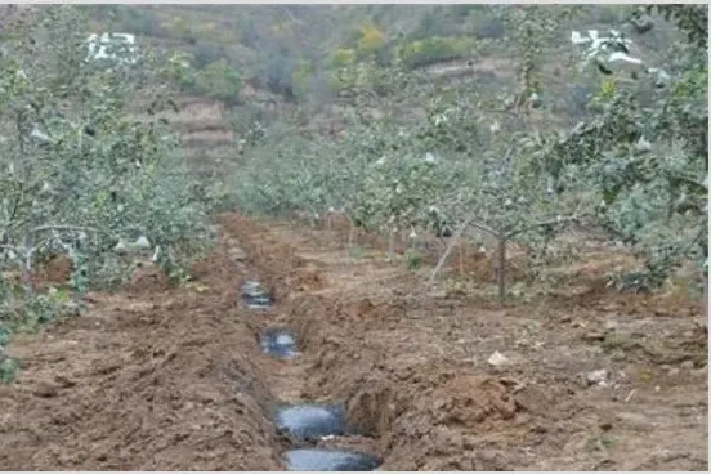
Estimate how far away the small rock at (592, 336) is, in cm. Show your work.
Opposite edges: (581, 337), (606, 337)
Physical span ≈ 22.8 cm
Apparent span = 606 - 581 = 25 px
Focal length ≈ 1140 px
Distance = focal length · physical span / apparent span = 1140 · 22.8 / 25 = 1039.7 cm
